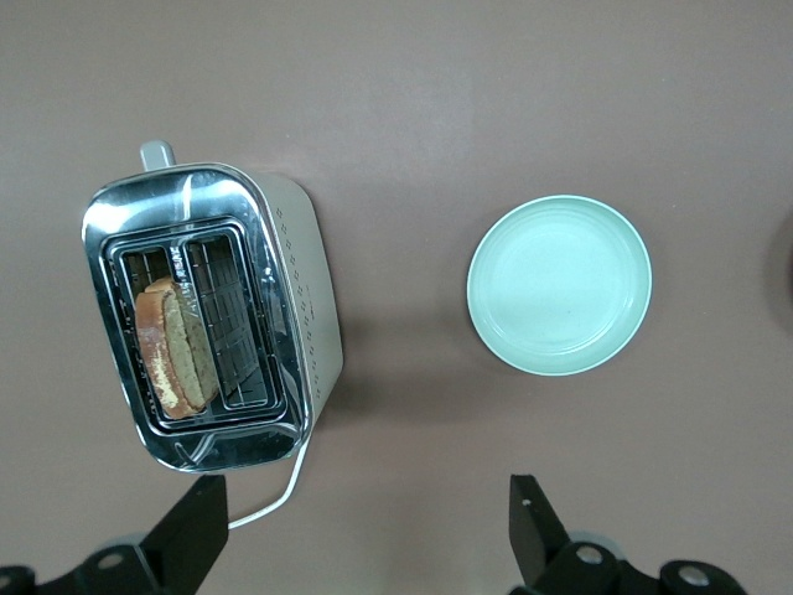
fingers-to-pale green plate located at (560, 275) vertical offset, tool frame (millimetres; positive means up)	60
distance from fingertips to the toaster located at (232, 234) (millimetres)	253
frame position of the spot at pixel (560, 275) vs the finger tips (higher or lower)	higher
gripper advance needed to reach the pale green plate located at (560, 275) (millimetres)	376
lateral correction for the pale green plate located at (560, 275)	right
